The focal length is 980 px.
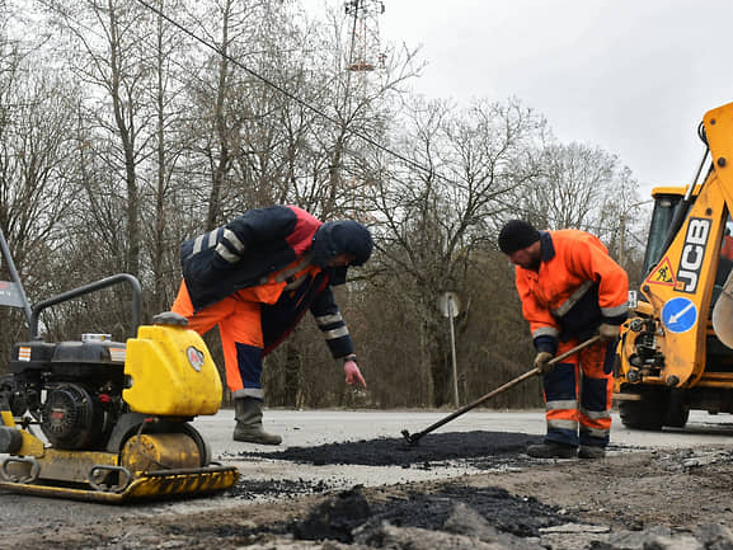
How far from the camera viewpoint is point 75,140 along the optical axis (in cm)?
2026

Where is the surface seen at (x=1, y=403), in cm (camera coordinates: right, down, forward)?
(-155, 55, 415)

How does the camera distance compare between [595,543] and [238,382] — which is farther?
[238,382]

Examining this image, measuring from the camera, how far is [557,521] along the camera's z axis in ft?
11.9

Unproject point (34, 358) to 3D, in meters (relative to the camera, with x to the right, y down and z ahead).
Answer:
(-1.38, 0.35, 4.07)

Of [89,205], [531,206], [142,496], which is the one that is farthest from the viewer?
[531,206]

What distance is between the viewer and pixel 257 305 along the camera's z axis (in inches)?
261

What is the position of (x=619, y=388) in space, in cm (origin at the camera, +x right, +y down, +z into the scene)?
(285, 128, 1113)

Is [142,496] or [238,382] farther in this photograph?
[238,382]

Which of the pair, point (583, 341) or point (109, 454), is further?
point (583, 341)

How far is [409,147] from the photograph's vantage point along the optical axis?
2752 cm

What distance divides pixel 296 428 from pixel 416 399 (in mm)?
20227

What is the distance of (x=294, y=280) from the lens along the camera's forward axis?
21.9ft

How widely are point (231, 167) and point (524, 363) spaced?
15.9 m

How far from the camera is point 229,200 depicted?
20.2 metres

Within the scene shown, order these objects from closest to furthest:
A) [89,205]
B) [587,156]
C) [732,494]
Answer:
[732,494] → [89,205] → [587,156]

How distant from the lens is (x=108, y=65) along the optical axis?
19.8m

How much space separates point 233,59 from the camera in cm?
2030

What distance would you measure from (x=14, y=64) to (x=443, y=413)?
10839 millimetres

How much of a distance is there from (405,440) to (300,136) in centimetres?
1507

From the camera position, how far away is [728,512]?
4264 millimetres

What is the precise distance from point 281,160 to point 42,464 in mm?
17689

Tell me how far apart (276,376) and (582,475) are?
704 inches
